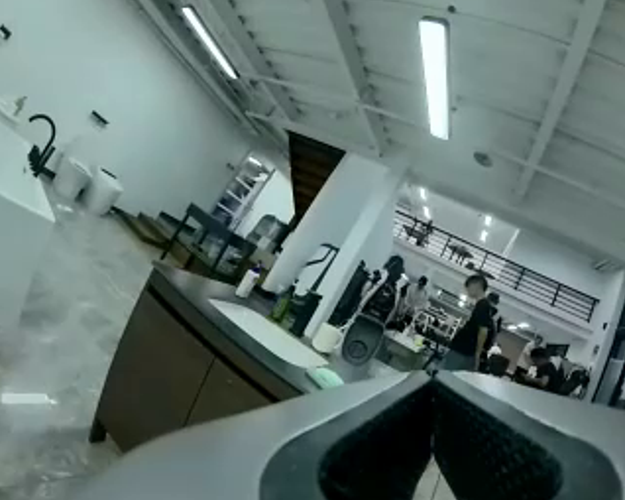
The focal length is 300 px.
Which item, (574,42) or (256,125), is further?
(256,125)

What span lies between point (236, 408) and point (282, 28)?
3.365 m

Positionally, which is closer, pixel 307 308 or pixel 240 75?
pixel 307 308

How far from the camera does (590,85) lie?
44.32 inches

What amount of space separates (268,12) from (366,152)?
2024 millimetres

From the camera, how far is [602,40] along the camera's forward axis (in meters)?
0.849

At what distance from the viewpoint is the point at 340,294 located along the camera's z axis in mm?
3509

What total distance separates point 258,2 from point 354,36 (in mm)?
1200

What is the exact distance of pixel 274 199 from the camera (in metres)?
5.474

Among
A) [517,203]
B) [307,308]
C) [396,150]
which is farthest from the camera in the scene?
[396,150]

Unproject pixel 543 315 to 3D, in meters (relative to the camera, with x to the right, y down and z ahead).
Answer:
(4.199, 1.378, 4.387)

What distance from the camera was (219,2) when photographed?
2.785 metres

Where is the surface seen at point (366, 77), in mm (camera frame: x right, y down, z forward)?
(441, -1715, 2681)

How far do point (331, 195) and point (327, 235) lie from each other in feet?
1.752

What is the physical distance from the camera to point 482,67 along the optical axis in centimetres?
166.3

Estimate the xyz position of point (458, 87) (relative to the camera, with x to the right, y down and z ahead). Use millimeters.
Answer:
(1114, -1352, 2007)

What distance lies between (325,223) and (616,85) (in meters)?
3.525

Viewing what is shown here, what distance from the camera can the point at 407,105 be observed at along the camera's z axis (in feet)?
8.812

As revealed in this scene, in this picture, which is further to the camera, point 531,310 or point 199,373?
point 531,310

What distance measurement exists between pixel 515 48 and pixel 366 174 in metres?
2.745

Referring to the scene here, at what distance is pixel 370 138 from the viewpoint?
3414 mm

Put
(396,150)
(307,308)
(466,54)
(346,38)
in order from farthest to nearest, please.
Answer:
(396,150)
(346,38)
(466,54)
(307,308)

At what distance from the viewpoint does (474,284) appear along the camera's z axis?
8.980 ft
